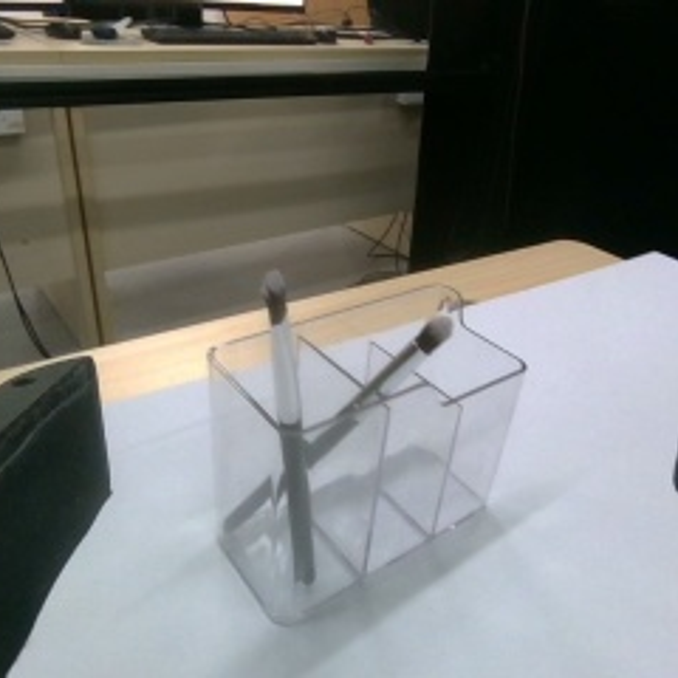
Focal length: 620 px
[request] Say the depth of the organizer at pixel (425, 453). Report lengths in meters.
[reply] 0.248 meters
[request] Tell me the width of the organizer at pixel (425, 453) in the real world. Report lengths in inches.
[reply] 5.6 inches
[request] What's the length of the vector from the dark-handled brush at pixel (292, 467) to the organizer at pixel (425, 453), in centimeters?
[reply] 6.8 centimeters
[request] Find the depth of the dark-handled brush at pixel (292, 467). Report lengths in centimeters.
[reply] 20.3 centimeters
